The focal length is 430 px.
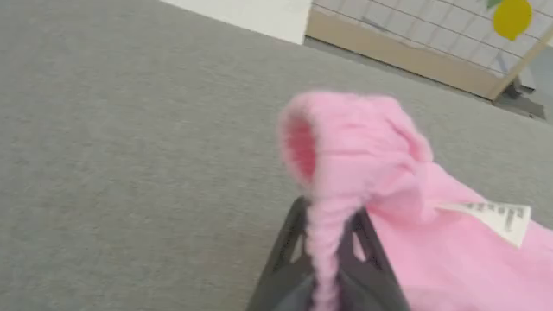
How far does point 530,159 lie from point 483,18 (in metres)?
0.551

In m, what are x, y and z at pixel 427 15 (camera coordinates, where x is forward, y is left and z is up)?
(0.793, -0.284, 0.265)

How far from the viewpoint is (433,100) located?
344 mm

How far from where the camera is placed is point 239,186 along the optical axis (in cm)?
24.3

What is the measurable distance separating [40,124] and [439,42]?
2.538 ft

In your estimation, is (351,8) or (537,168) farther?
(351,8)

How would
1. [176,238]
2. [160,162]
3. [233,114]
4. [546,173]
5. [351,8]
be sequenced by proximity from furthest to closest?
[351,8]
[546,173]
[233,114]
[160,162]
[176,238]

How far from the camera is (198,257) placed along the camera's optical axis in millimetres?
214

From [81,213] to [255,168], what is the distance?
94mm

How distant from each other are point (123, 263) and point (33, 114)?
0.339 feet

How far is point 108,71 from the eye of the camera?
0.274m

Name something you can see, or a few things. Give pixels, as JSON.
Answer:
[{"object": "label", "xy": [497, 217]}]

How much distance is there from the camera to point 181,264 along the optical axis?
21.1cm

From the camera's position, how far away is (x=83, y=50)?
0.281 m

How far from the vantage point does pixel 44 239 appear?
0.675ft

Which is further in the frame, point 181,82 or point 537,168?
point 537,168

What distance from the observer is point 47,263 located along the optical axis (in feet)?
0.657

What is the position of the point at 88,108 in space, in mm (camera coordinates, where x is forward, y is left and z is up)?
(255, 108, 27)
